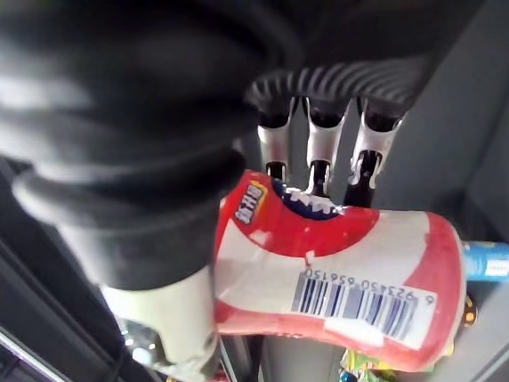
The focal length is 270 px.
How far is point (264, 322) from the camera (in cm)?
9.3
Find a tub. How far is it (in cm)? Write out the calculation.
Location: (346, 283)
Edge pixels: (325, 342), (352, 207)
Span in the image = sqrt((352 - 325)^2 + (342 - 207)^2) = 138 px
Physical span: about 5.1 cm
Distance = focal length * physical span / span in the image = 270 * 5.1 / 138 = 10.0 cm
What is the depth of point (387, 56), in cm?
6.6
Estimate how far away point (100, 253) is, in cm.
6.0
